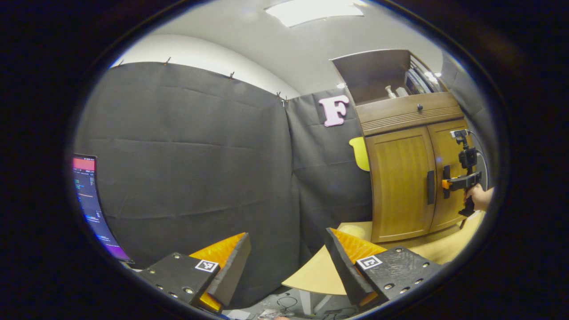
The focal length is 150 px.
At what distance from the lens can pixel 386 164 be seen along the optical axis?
0.34 metres

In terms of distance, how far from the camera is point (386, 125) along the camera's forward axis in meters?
0.35

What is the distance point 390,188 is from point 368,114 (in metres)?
0.27

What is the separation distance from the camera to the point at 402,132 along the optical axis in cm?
31.8

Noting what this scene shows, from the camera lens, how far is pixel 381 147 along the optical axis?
1.154 ft

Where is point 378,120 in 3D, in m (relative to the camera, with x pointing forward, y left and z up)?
(0.362, -0.300, 0.150)

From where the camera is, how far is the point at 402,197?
31.3 cm

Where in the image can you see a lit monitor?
[89, 200]

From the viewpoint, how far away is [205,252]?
0.262 feet

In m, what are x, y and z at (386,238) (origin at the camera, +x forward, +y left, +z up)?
(0.321, -0.348, -0.297)

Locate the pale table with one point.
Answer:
(320,271)

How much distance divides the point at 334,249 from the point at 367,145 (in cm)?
37.2

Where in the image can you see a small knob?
(419,107)

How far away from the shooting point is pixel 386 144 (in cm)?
34.5

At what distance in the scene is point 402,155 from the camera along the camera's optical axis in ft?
1.05

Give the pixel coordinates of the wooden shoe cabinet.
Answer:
(400,186)
